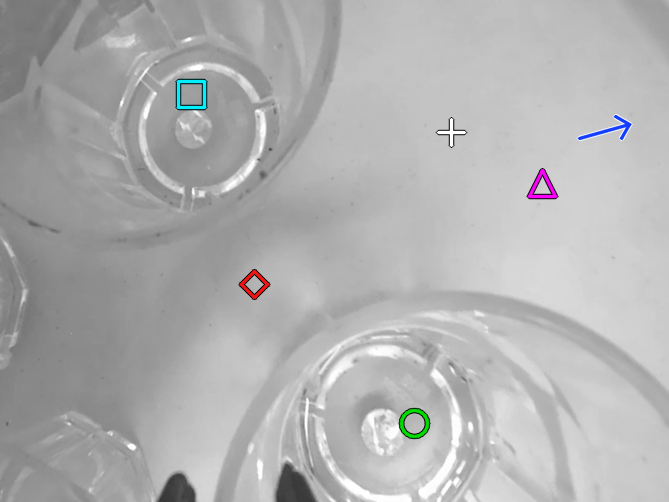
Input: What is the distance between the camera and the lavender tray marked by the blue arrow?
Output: 190mm
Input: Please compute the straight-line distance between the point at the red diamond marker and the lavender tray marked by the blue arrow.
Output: 134mm
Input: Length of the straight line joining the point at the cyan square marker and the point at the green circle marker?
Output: 127mm
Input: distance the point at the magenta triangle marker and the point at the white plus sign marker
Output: 33mm
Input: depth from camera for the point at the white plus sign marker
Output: 187mm
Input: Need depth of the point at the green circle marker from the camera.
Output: 178mm
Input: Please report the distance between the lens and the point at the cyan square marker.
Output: 181mm
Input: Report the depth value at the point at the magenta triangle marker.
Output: 189mm
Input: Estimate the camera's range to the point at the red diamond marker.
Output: 182mm
